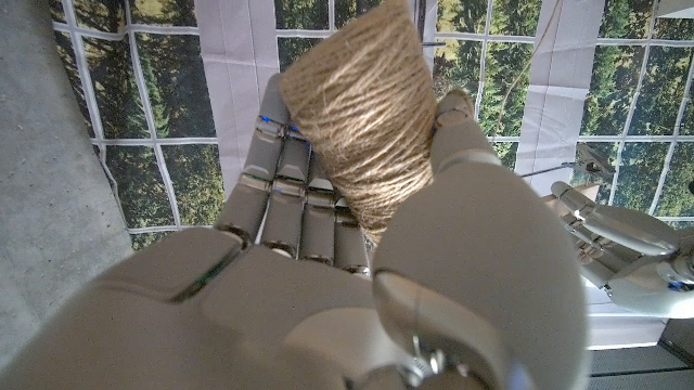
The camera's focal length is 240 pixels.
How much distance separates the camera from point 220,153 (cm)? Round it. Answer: 56
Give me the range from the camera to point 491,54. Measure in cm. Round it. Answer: 54
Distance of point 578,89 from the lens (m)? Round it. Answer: 0.57
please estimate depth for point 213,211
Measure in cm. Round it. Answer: 60
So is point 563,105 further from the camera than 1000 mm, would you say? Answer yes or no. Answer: no
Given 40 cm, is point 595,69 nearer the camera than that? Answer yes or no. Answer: no
